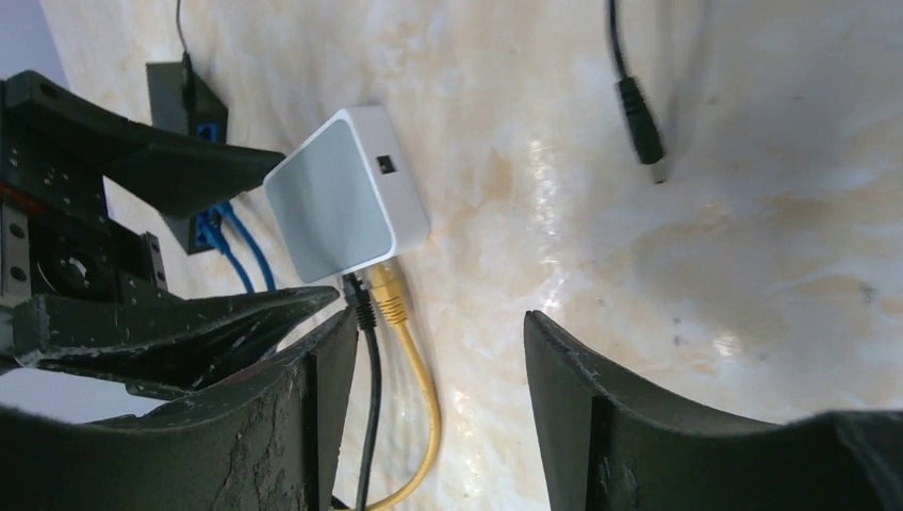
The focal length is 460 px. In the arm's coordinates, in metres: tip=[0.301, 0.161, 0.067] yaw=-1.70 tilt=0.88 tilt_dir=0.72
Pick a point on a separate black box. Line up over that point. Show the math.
Separate black box: at (176, 96)
Where the gripper would land: (532, 276)
Gap right in the image ~ -0.268 m
Gap up in the image ~ 0.070 m
Image right, in the arm's axes = (cos(yaw), sin(yaw)) = (cos(-1.70), sin(-1.70)) = (-0.129, -0.992)
Image up, in the arm's axes = (-sin(yaw), cos(yaw)) = (0.992, -0.129)
Move = gap right * image right + gap up * image up = -0.268 * (-0.129, -0.992) + 0.070 * (0.992, -0.129) = (0.104, 0.257) m
New position = tip + move = (0.301, 0.161) + (0.104, 0.257) = (0.405, 0.418) m
Length of the move = sqrt(0.104**2 + 0.257**2) = 0.277 m
Lined up already (within 0.02 m)? 0.277 >= 0.02, so no
